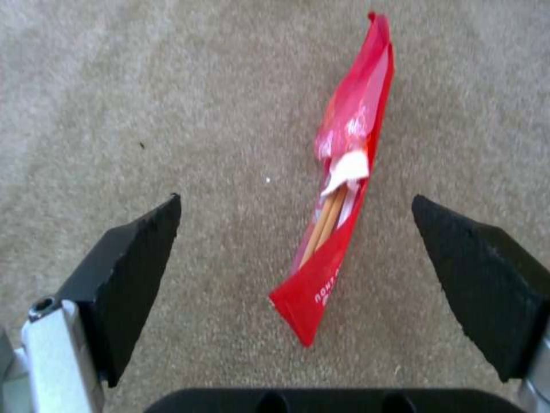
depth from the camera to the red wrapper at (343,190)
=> Maybe 22.7 cm.
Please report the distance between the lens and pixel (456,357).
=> Somewhere near 19.7 cm.
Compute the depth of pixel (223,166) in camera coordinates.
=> It's 26.2 cm away.
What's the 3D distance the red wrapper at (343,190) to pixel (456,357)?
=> I'd say 12.0 cm.
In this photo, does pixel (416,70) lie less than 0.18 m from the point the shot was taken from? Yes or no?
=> no
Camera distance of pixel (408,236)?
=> Looks like 23.3 cm.
